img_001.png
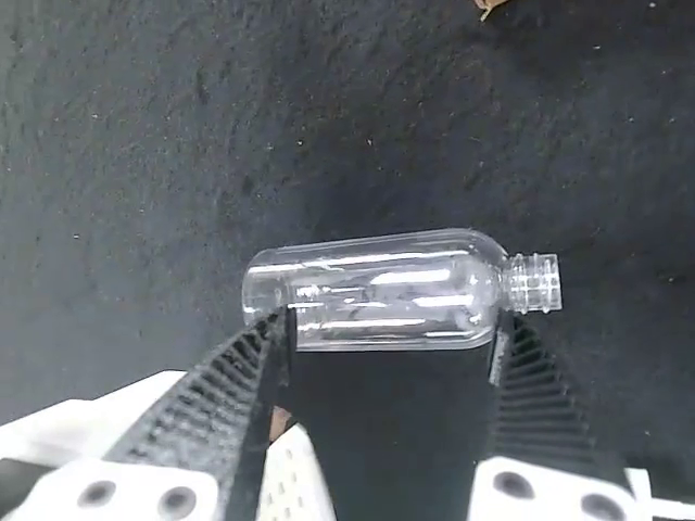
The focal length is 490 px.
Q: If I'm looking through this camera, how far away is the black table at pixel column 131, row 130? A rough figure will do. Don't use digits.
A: Twenty-six centimetres
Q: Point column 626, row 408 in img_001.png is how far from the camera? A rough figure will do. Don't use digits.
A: Seventeen centimetres
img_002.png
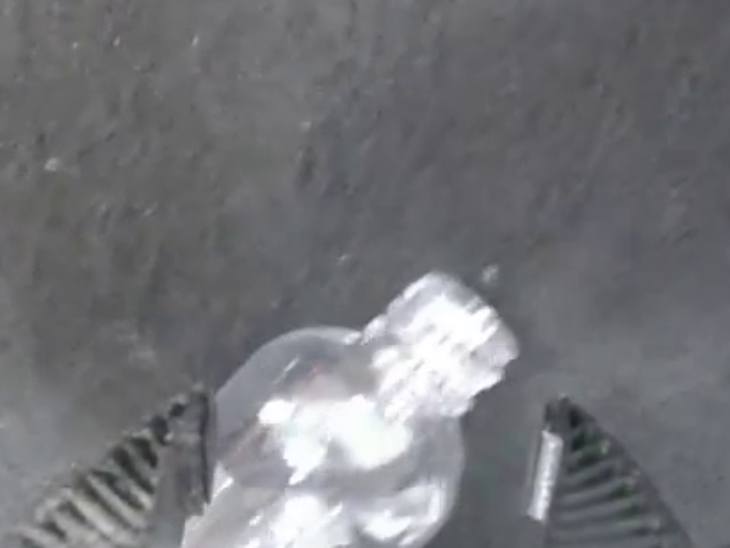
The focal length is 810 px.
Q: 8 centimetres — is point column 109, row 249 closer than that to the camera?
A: No
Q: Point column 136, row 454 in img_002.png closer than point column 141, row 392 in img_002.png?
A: Yes
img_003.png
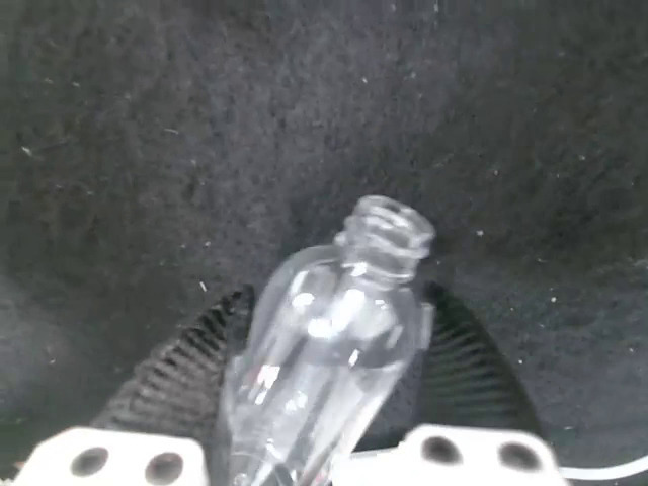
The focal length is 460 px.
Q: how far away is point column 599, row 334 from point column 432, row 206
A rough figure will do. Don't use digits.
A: Seven centimetres
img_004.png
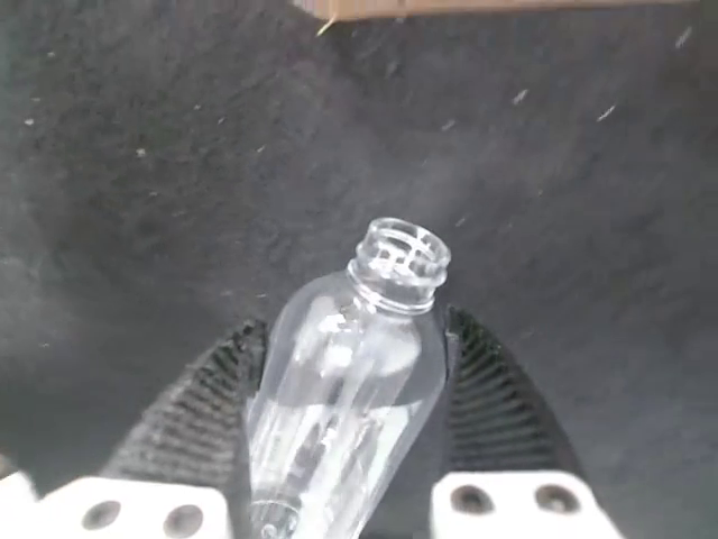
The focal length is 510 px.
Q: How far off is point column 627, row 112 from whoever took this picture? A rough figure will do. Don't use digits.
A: Thirteen centimetres
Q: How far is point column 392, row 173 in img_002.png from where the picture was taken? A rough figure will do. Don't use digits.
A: Fourteen centimetres
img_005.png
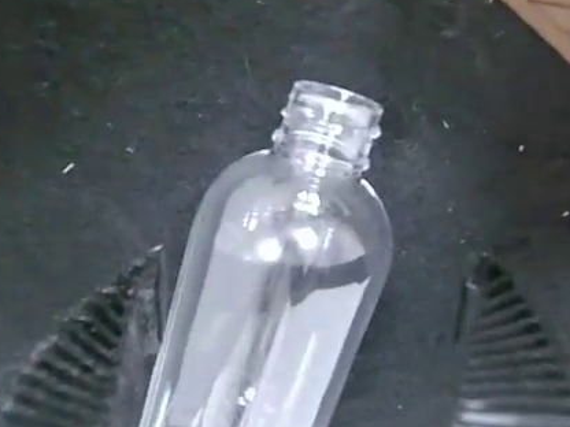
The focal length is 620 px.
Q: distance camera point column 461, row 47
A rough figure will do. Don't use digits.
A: Fourteen centimetres
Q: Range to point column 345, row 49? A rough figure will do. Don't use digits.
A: Fourteen centimetres
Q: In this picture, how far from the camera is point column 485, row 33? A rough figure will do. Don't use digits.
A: Fourteen centimetres
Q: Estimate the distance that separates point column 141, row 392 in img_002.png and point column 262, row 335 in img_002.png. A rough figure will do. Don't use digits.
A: Three centimetres
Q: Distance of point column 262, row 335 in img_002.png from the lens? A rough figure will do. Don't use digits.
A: Fifteen centimetres
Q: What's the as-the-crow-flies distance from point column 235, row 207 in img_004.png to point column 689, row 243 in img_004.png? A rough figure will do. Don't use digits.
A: Thirteen centimetres
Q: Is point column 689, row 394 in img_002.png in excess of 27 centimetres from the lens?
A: No
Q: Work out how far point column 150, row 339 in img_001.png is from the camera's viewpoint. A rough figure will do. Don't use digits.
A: Twenty-seven centimetres
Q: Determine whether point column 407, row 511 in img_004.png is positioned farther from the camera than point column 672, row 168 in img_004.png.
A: Yes
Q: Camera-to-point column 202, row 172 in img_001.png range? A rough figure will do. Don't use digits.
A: Twenty-four centimetres
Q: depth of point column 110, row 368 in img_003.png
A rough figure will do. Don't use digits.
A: Sixteen centimetres
